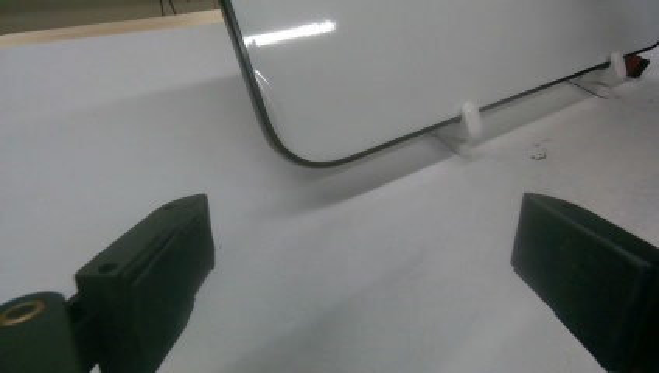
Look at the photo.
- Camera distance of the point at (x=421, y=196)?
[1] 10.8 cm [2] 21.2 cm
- 2
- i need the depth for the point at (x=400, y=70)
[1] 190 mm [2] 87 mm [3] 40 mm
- 1
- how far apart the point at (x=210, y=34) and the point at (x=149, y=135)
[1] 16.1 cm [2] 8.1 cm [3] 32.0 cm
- 1
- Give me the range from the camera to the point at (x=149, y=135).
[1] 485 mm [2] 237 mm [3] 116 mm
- 2
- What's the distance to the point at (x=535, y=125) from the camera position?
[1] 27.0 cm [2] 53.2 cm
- 1
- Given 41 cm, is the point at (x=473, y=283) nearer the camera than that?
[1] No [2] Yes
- 2
